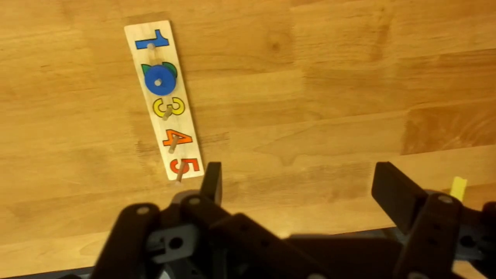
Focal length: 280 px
(1) What's the minimum gripper opening that fits around the light wooden strip at (182, 123), in millimetres? Format: JSON
Solution: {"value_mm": 56}
(2) Longest visible extent of the light wooden strip at (182, 123), in millimetres? Format: JSON
Solution: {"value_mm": 218}
(3) From where this photo was taken, how far away is the light wooden strip at (182, 123), in millimetres? Format: JSON
Solution: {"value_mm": 392}
